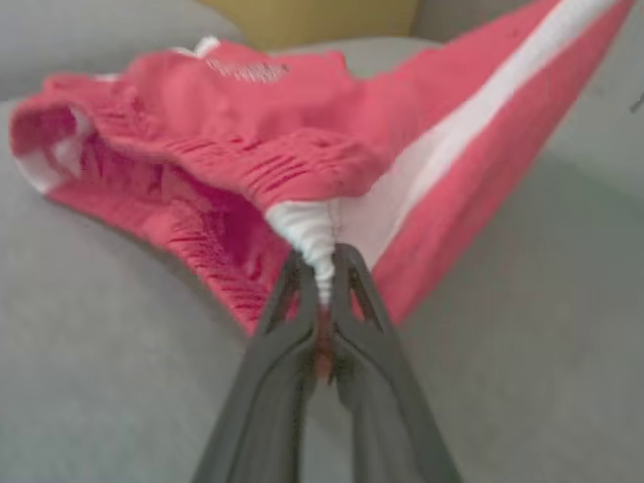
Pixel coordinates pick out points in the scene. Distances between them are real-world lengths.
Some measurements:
A straight line from pixel (x=553, y=441) to pixel (x=183, y=425) would be 12 cm long.
Seen from the camera, pixel (x=183, y=425) lies at a depth of 14 cm.
A straight line from pixel (x=506, y=440) to pixel (x=7, y=255) would be 19 cm long.
Pixel (x=205, y=17) lies at roughly 65 cm from the camera.
